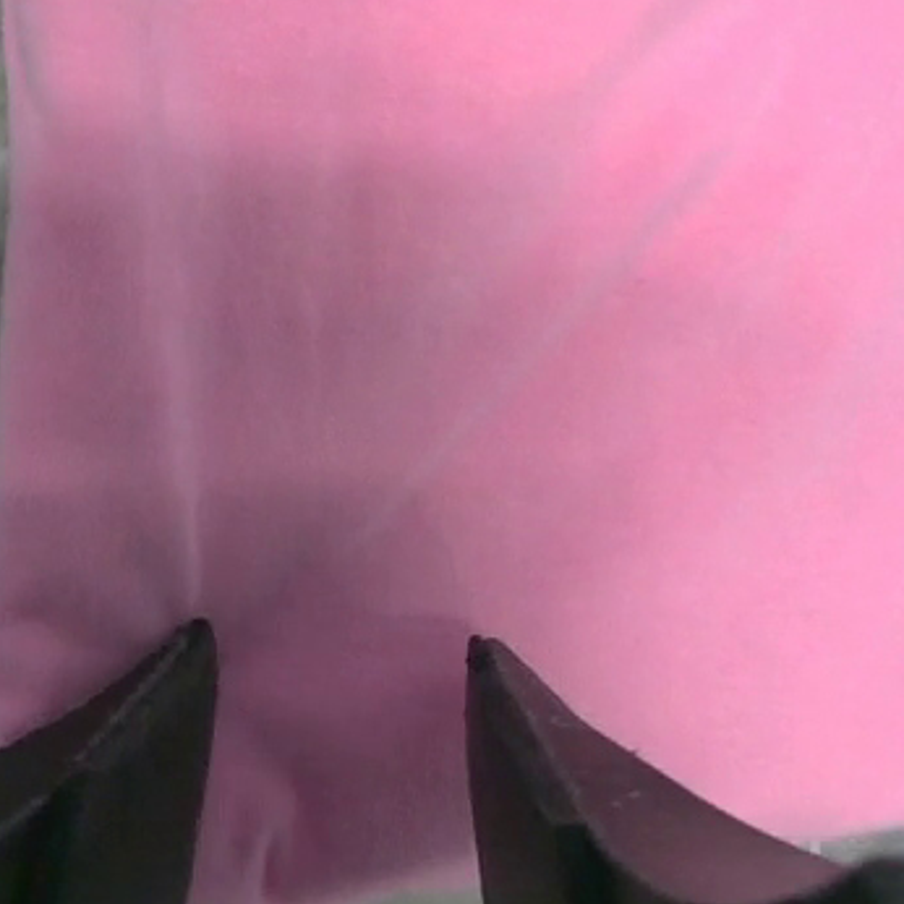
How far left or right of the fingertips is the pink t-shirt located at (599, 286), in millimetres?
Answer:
Best guess: 39mm right.
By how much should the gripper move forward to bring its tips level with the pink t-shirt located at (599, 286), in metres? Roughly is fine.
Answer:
It's 0.05m.
